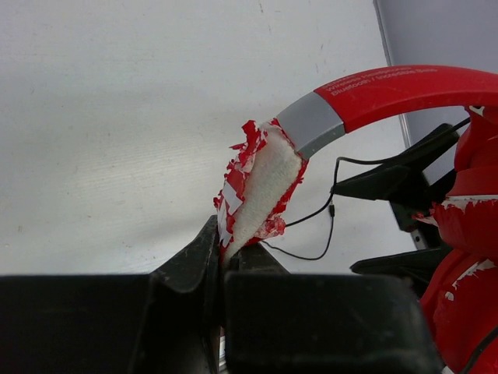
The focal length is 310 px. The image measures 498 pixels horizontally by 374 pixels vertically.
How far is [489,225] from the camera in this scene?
0.110m

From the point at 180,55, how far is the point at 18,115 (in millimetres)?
207

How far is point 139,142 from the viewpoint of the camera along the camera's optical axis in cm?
38.2

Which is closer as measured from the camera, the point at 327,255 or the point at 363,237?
the point at 327,255

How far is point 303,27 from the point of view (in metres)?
0.516

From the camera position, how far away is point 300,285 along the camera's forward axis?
0.034 meters

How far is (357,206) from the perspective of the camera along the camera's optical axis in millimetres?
538

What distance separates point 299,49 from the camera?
20.01 inches

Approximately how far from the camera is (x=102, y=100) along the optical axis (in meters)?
0.366

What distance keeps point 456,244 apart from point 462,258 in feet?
0.074

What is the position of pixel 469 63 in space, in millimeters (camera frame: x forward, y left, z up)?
(548, -410, 229)

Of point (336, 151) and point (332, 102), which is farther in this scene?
point (336, 151)

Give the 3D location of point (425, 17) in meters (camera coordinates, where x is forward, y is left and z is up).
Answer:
(0.593, -0.357, 0.338)

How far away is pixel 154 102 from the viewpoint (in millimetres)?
394

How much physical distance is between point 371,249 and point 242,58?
0.393m

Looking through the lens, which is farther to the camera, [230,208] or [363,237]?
[363,237]

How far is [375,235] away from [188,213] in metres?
0.350

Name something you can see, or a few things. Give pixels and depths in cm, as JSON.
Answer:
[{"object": "headband", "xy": [389, 89], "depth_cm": 8.3}, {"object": "torn white padding", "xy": [260, 183], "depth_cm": 8.7}]
